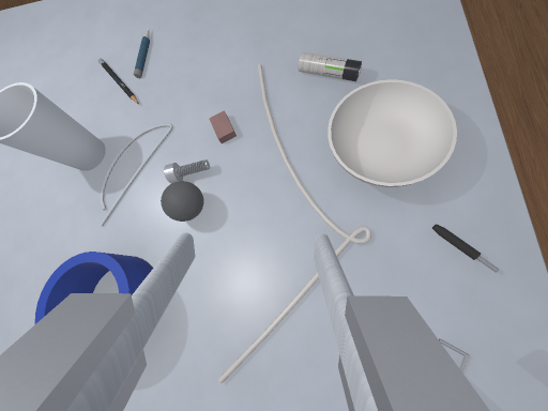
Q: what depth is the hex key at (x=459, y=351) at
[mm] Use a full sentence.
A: From where the picture was taken, the hex key at (x=459, y=351) is about 203 mm away.
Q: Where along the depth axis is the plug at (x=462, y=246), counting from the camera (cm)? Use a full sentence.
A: In camera coordinates, the plug at (x=462, y=246) has a depth of 21.9 cm.
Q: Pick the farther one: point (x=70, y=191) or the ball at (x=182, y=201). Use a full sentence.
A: Seen from the camera, of point (x=70, y=191) and the ball at (x=182, y=201) the further one is point (x=70, y=191).
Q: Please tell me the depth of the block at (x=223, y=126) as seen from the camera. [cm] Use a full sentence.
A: The block at (x=223, y=126) lies at roughly 29.6 cm from the camera.
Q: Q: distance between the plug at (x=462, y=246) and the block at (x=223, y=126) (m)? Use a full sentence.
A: The plug at (x=462, y=246) and the block at (x=223, y=126) sit about 0.271 m from each other.
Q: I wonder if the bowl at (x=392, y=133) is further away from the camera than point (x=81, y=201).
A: no
